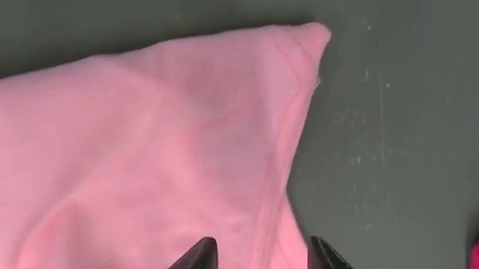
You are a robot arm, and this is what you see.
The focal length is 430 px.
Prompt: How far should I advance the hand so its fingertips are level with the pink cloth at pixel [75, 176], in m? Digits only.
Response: 0.043

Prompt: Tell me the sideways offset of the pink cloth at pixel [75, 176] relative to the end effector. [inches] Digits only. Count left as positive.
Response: 3.2

